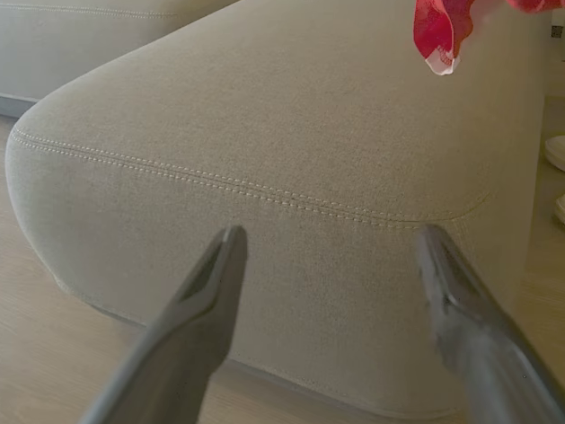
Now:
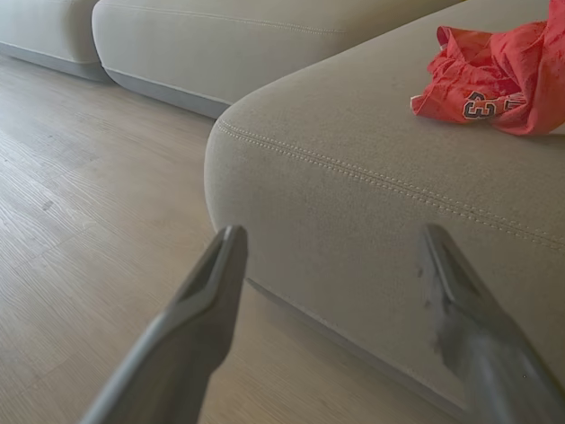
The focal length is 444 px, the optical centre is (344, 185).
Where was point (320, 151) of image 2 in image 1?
[129, 152]
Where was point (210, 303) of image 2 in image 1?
on the gripper
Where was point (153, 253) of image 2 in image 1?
out of view
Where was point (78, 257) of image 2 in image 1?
out of view
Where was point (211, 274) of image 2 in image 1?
on the gripper
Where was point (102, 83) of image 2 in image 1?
out of view
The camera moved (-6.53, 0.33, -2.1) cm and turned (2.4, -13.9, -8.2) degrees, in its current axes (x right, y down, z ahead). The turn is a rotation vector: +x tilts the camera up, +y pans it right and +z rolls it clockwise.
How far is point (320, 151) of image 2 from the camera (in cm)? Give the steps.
Same point in image 1: (129, 152)
Lens distortion: small
With the camera's turn undone = (129, 152) rotated by (-2.4, 13.9, 8.2) degrees = (255, 152)
Parallax in x = 255 − 320 = -65 px
Pixels from centre = 255 − 344 = -89 px
Depth = (focal length × move right − pixels from centre × move ahead) / parallax = (444 × (-6.53) − (-89) × (-2.1)) / (-65) = (-2899.32 − 186.9) / (-65) = -3086.22 / (-65) = 47.5 cm
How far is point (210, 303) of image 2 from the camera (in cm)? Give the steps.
Same point in image 1: it moves with the camera, so can't triangulate
Depth ≈ 8.0 cm
